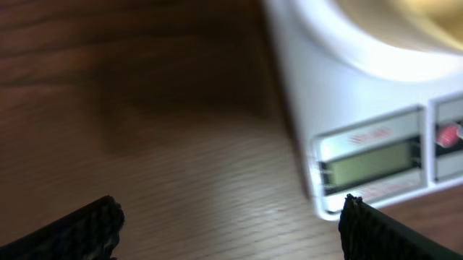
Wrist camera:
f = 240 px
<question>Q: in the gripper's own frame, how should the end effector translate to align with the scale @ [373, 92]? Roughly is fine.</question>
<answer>80 mm right and 33 mm up, then it's aligned.</answer>
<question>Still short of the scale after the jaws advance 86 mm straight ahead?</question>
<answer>No.</answer>
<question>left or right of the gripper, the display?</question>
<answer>For the display, it's right.</answer>
